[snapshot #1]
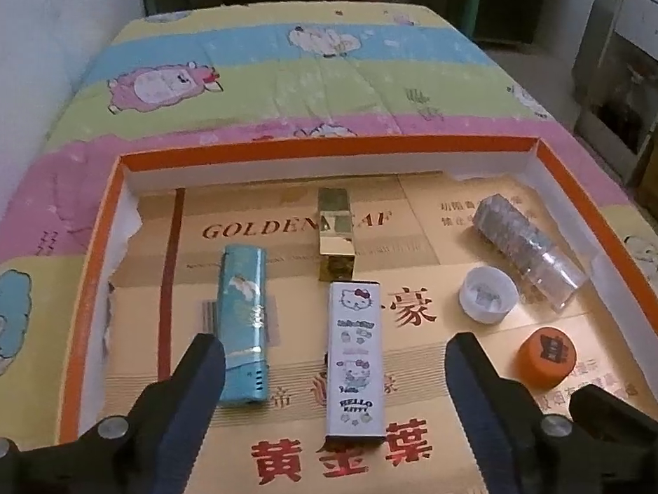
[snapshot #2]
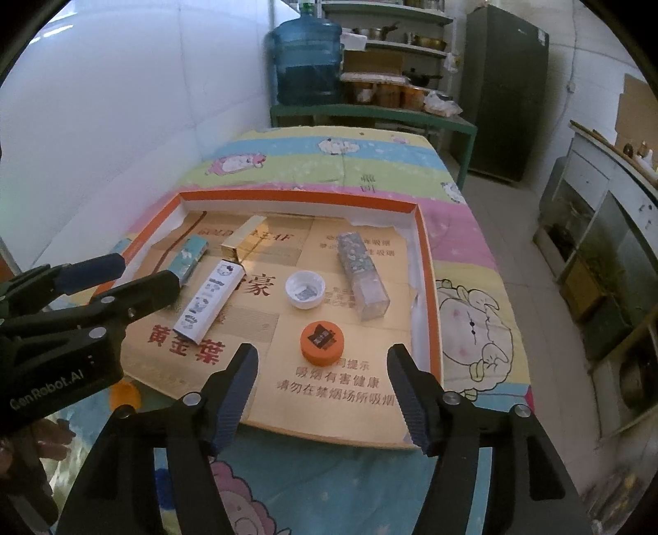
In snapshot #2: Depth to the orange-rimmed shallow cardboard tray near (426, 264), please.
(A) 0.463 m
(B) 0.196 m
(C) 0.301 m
B
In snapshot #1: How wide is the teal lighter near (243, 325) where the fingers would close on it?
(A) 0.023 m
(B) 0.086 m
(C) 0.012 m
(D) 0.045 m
A
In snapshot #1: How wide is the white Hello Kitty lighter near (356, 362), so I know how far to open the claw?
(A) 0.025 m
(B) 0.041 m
A
